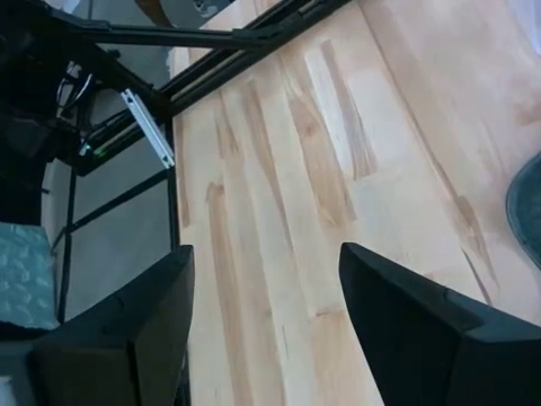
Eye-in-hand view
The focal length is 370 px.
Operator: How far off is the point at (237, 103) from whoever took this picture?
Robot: Approximately 0.61 m.
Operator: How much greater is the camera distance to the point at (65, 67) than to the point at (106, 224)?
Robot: Approximately 0.58 m.
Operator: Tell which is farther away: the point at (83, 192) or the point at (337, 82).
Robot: The point at (83, 192).
